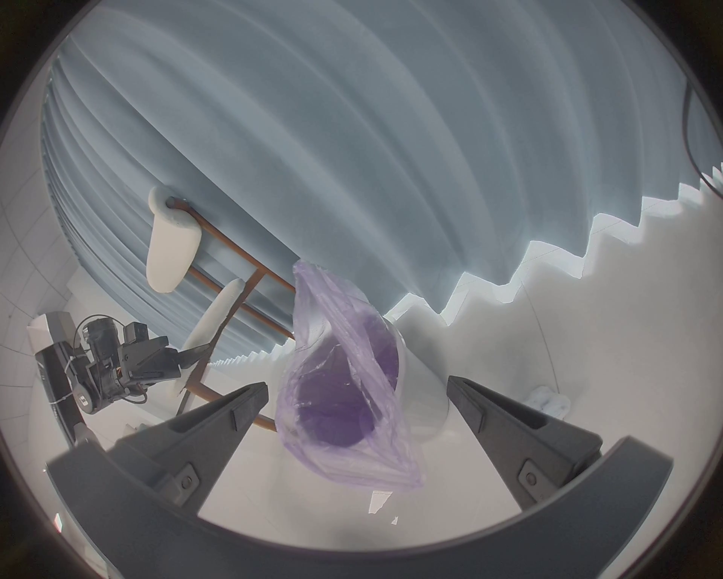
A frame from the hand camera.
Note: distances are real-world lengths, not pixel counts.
What's the spatial distance between the point at x=434, y=138 and the point at x=461, y=149? A rough figure will do.
Answer:
about 45 mm
camera to the point at x=385, y=207 longer than camera to the point at x=461, y=149? Reply YES or NO.
Answer:
YES
How much is the distance from the point at x=367, y=204 to the point at x=505, y=222? A rough figure will do.
Answer:
about 265 mm
Give me the depth of the point at x=374, y=282. A rough figure will do.
Answer:
about 545 mm
Is the point at x=434, y=138 farther from the camera than the point at x=505, y=222? Reply YES or NO.
Answer:
NO
